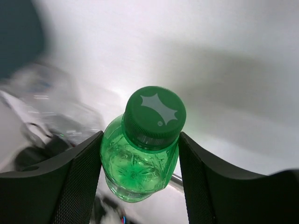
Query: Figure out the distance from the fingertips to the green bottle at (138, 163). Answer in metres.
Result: 0.043 metres.
